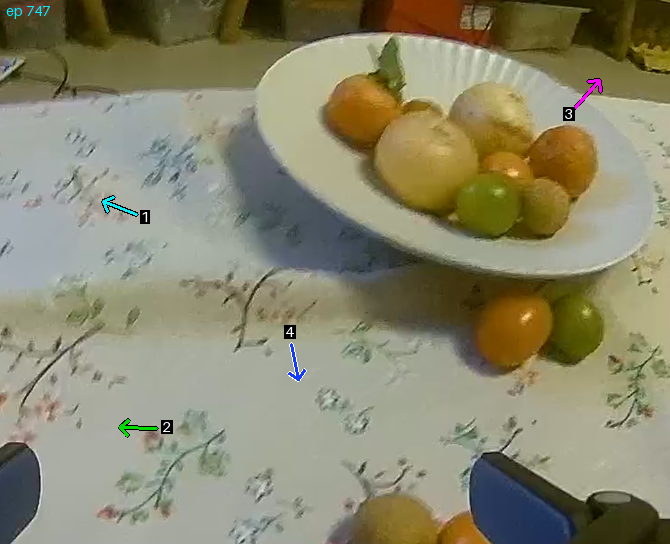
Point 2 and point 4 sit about 7 centimeters from each other.
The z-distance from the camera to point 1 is 31 centimeters.
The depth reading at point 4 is 26 centimeters.
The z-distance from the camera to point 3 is 129 centimeters.
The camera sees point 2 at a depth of 23 centimeters.
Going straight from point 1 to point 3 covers 124 centimeters.
